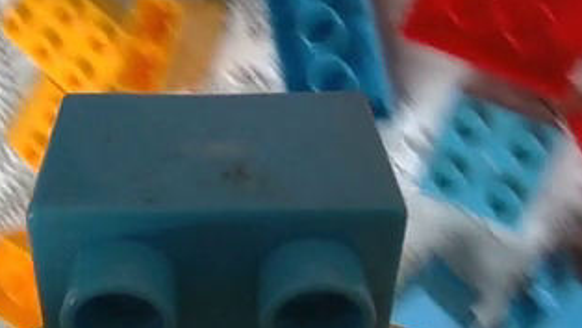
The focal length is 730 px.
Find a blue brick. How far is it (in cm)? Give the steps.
Pixel: (215, 232)
Opposite edges: (43, 311), (390, 311)
Span in the image = 390 - 43 = 347 px
Physical span ≈ 3.3 cm
Depth = focal length * physical span / span in the image = 730 * 3.3 / 347 = 6.9 cm
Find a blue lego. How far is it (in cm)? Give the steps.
Pixel: (490, 158)
Opposite edges: (438, 140), (542, 182)
Span in the image = sqrt((542 - 438)^2 + (182 - 140)^2) = 112 px
Physical span ≈ 3.0 cm
Depth = focal length * physical span / span in the image = 730 * 3.0 / 112 = 19.6 cm
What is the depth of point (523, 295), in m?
0.218
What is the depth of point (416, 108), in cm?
22.9
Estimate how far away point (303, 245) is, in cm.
6.5
